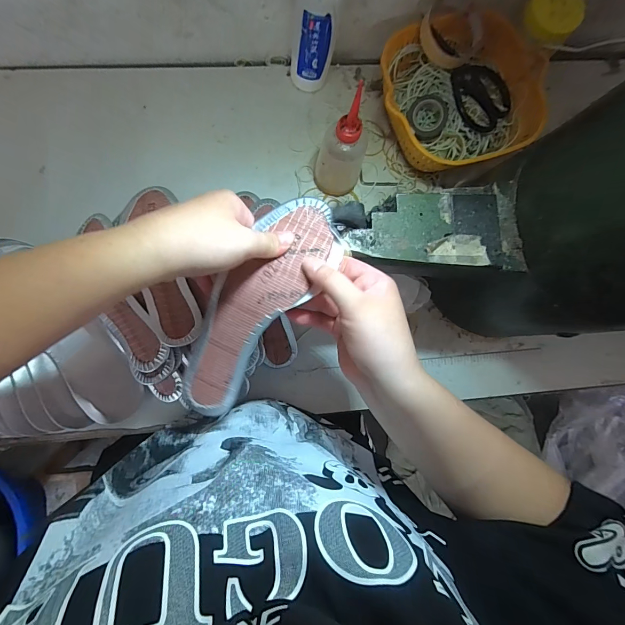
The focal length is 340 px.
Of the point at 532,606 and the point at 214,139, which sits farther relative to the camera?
the point at 214,139

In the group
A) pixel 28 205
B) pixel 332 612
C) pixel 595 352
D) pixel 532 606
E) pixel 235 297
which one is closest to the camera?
pixel 332 612

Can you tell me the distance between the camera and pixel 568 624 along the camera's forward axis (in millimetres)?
198

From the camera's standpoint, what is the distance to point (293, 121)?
49.9cm

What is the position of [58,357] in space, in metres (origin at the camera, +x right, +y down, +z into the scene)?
(-0.325, 0.056, 0.415)

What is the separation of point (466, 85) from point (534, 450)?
49.31 inches

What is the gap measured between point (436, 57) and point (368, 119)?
0.358 feet

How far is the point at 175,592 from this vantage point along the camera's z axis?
0.165 metres

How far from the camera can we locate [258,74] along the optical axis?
0.495 m

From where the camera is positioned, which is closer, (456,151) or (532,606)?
(532,606)

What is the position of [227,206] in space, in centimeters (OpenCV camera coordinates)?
(-6.5, -8.0, 24.8)

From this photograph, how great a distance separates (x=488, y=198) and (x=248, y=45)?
1.316 feet

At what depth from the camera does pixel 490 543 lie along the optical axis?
256 millimetres

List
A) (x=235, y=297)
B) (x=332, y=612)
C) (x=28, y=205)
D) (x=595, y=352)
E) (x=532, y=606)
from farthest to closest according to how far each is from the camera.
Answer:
(x=595, y=352) > (x=28, y=205) > (x=235, y=297) > (x=532, y=606) > (x=332, y=612)

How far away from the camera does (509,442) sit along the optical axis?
0.938ft

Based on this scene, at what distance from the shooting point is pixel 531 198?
0.321m

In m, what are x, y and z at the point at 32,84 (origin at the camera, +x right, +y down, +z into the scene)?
(-0.386, -0.315, 0.440)

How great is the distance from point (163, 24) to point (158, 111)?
101mm

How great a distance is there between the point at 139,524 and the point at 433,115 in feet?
1.825

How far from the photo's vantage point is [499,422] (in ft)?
4.125

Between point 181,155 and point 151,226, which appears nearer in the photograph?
point 151,226

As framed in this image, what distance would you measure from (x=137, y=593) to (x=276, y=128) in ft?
1.740

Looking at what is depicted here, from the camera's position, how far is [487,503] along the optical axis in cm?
26.6
